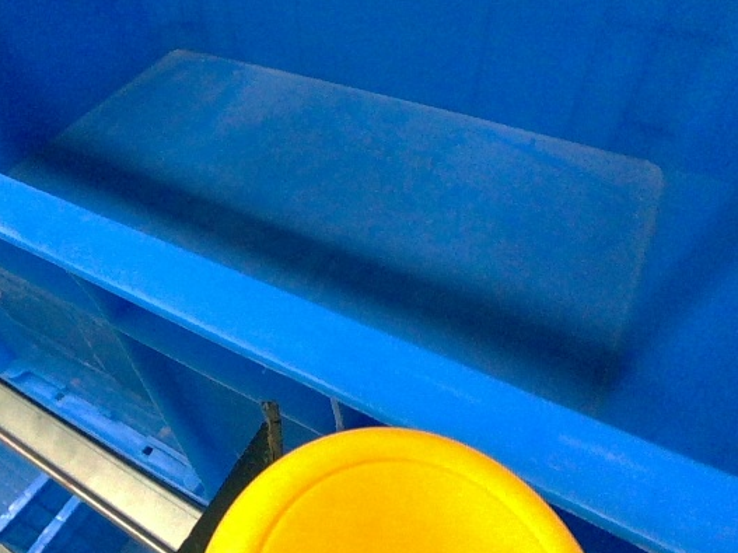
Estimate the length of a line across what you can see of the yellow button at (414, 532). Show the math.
Real span ≈ 4.0 cm
Opposite edges: (214, 532), (569, 532)
Span in the image = 569 − 214 = 355 px
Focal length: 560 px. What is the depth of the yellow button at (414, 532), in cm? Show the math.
Distance = focal length × real span / span in the image = 560 × 4.0 / 355 = 6.3 cm
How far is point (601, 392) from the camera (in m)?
0.277
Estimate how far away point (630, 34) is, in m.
0.286
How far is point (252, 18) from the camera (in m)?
0.408
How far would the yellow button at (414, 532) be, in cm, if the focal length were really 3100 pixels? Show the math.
Distance = focal length × real span / span in the image = 3100 × 4.0 / 355 = 34.9 cm
